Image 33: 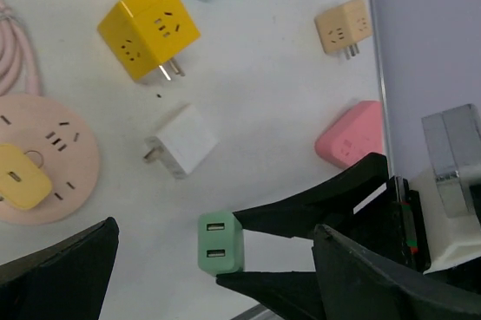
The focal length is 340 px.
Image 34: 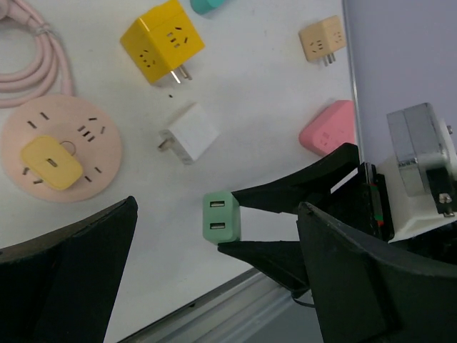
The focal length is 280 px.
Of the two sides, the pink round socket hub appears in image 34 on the left.
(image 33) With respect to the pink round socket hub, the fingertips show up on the right side of the frame.
